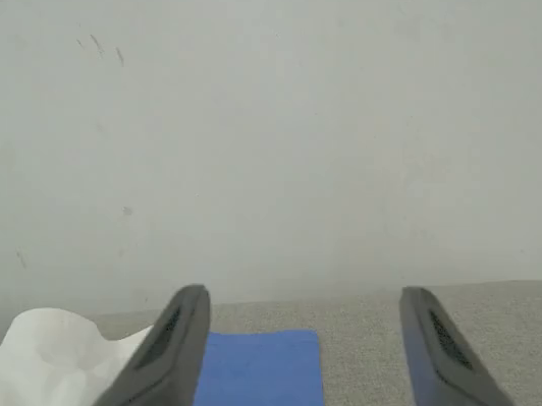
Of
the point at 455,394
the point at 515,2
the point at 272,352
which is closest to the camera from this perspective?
the point at 455,394

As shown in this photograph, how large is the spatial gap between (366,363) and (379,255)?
23.3 cm

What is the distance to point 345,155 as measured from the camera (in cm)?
49.5

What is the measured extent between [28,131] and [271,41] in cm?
24.1

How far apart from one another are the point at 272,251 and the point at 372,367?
0.782 ft

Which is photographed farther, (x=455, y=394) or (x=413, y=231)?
(x=413, y=231)

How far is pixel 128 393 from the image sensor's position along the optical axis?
0.079 meters

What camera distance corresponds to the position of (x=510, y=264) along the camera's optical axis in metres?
0.548

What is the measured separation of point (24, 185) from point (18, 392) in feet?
0.876

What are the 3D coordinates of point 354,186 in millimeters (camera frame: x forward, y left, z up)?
(508, -84, 16)

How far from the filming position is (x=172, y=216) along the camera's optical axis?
523mm

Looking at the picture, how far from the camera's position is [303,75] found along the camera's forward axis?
18.19 inches

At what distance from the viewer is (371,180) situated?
0.507 metres

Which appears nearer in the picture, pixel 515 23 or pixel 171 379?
pixel 171 379

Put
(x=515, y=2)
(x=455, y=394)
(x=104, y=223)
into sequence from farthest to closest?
(x=104, y=223) > (x=515, y=2) > (x=455, y=394)

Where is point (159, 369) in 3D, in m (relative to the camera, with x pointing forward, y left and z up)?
(0.084, 0.019, -0.028)

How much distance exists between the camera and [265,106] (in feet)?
1.556

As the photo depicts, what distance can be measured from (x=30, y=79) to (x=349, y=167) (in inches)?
11.89

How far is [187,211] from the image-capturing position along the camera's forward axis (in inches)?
20.50

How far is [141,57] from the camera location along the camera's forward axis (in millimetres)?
456

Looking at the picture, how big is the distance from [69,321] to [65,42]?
9.71 inches

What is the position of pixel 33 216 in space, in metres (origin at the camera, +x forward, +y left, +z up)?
(0.525, 0.240, -0.014)

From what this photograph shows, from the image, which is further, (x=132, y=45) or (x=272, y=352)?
(x=132, y=45)
